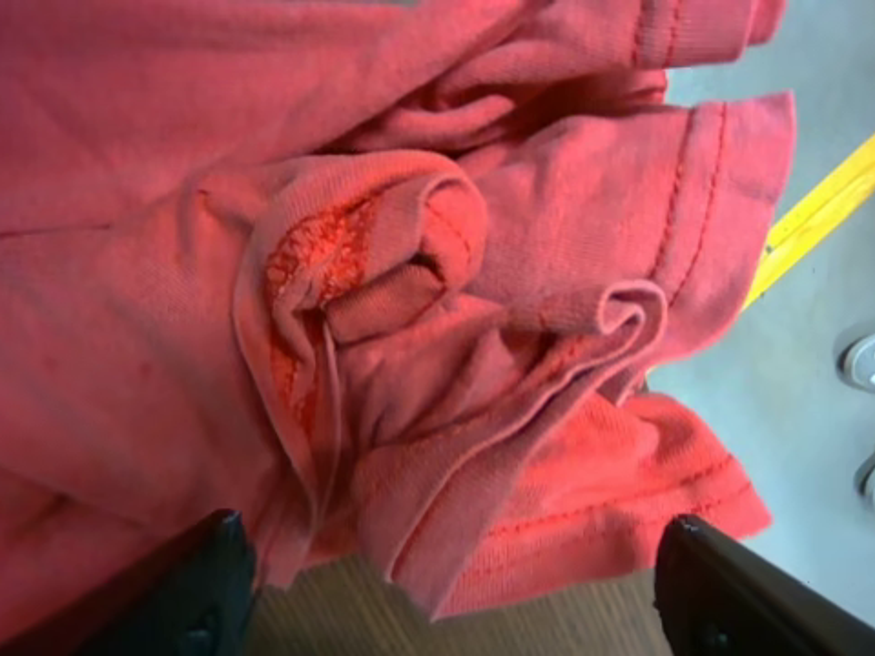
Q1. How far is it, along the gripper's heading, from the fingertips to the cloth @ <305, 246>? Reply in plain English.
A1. Along where the gripper points, the separation between its tips and the cloth @ <305, 246> is 2.0 cm.

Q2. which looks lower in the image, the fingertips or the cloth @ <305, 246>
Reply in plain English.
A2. The fingertips are lower in the image.

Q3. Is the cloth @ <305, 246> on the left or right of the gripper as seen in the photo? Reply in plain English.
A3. Measured against the claw, the cloth @ <305, 246> lies left.

